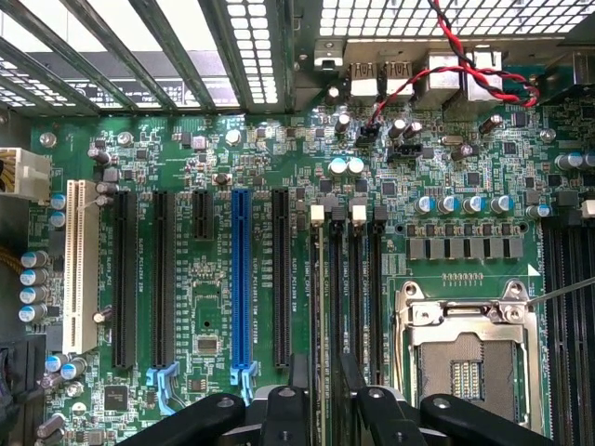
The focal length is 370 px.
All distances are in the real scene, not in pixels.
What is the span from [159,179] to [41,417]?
0.450ft

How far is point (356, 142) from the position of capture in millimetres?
197

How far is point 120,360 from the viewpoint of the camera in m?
0.186

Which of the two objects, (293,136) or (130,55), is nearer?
(130,55)

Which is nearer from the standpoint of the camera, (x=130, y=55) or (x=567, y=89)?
(x=130, y=55)

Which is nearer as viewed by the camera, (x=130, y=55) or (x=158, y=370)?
(x=130, y=55)

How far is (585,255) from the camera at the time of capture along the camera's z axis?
0.192 meters

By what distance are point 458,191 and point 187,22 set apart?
0.580 feet

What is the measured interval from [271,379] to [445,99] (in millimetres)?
170

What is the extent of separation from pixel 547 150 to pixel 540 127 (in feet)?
0.042

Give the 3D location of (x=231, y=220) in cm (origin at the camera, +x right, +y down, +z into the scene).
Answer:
(-3.5, -0.4, 19.6)

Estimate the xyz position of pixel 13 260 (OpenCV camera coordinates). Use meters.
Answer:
(-0.146, 0.017, 0.186)

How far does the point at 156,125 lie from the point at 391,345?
0.565 feet

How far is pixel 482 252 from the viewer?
190mm

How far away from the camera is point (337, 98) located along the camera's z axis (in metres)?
0.193

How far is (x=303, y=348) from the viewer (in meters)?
0.192

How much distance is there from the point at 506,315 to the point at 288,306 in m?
0.113

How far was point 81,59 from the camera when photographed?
0.470ft

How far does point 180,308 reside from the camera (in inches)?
7.58

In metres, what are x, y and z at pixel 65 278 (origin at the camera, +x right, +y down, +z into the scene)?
(-0.114, 0.025, 0.179)

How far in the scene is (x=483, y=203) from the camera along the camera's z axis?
190 millimetres
